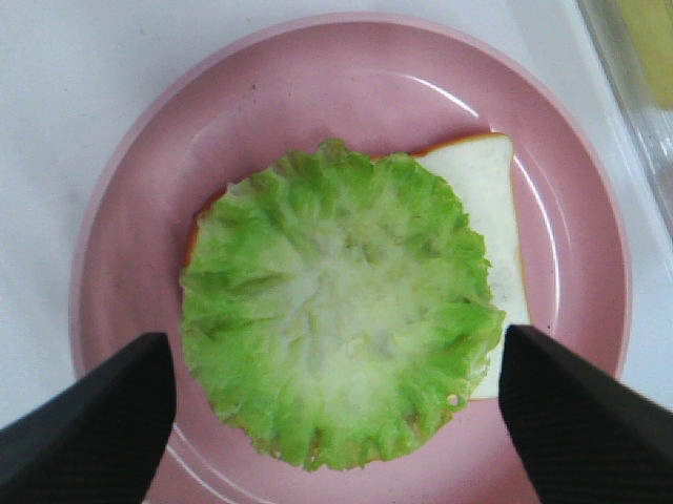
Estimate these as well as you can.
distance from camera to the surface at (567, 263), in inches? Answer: 8.8 inches
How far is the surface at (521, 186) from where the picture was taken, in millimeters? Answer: 219 millimeters
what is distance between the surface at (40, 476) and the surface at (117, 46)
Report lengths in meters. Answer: 0.160 meters
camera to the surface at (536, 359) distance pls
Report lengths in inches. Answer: 4.0 inches
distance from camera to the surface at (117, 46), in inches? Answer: 7.4 inches
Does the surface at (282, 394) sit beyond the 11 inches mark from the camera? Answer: Nope
